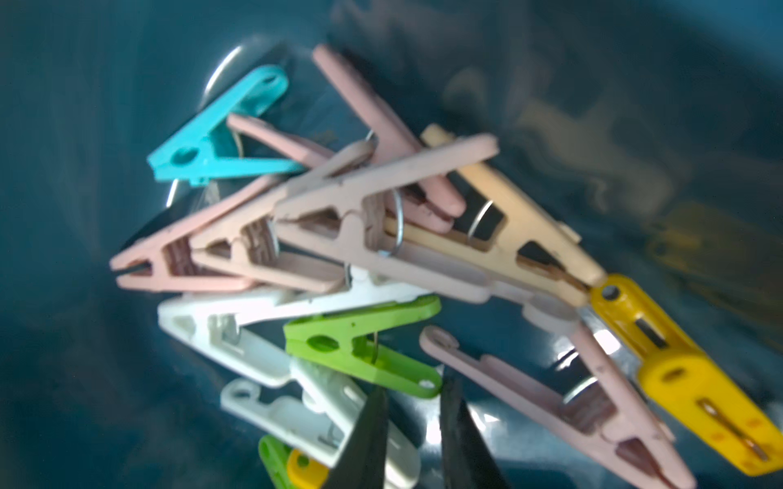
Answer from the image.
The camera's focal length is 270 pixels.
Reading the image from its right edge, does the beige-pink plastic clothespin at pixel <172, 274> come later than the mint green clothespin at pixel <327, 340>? yes
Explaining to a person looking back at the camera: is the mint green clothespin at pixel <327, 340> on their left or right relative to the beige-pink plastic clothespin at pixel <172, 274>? left
